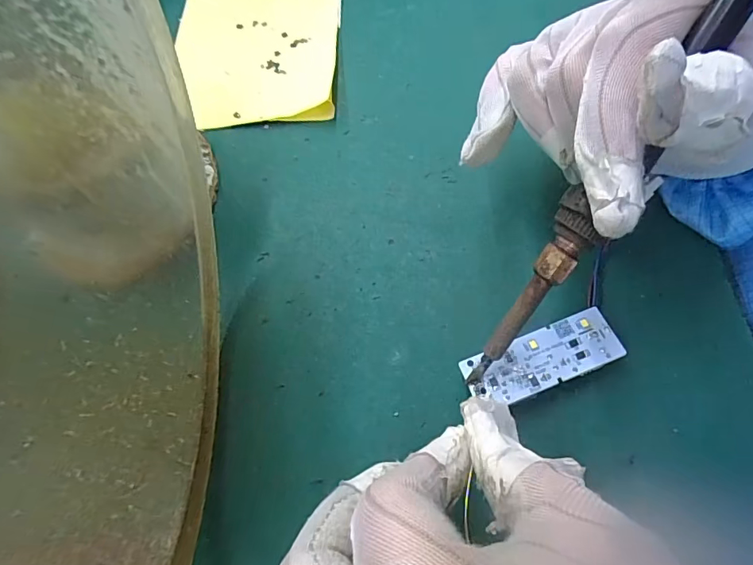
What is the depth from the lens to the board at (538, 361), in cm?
18.9
